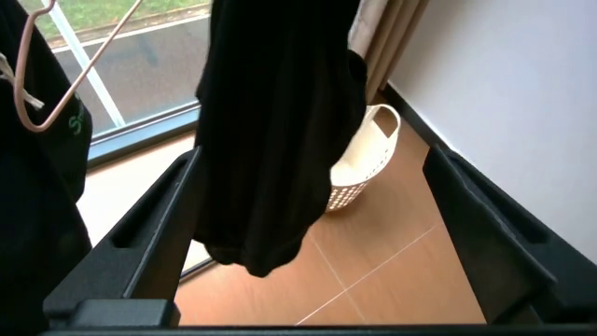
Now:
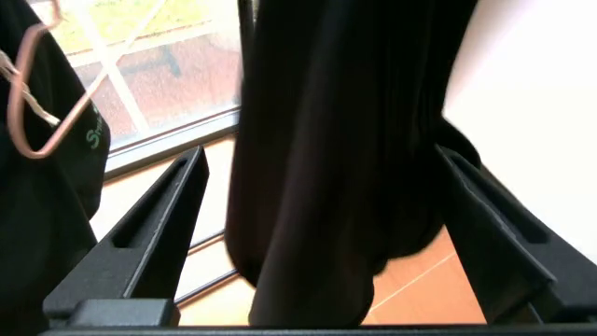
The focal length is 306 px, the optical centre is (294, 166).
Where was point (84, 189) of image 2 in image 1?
[69, 174]
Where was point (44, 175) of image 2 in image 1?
[30, 159]
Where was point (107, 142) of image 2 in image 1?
[89, 129]
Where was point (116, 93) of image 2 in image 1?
[88, 81]
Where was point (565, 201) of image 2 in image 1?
[523, 181]
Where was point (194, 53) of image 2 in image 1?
[171, 42]
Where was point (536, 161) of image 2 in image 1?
[499, 145]
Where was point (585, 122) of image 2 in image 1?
[539, 108]
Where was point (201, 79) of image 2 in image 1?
[179, 68]
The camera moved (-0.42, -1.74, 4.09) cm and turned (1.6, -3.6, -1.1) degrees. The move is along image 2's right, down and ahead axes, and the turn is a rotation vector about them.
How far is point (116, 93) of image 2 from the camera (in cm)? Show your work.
In image 1: (88, 81)
Lens distortion: small
Corrected for the turn = (88, 81) rotated by (-1.6, 3.6, 1.1) degrees = (118, 90)
Shift in y = 90 − 93 = -3 px, too small to triangulate
Estimated depth ≈ 103.0 cm
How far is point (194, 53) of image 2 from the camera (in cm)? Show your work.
In image 1: (171, 42)
Lens distortion: small
Corrected for the turn = (171, 42) rotated by (-1.6, 3.6, 1.1) degrees = (196, 52)
Shift in x = 196 − 194 = 2 px, too small to triangulate
Estimated depth ≈ 108.2 cm
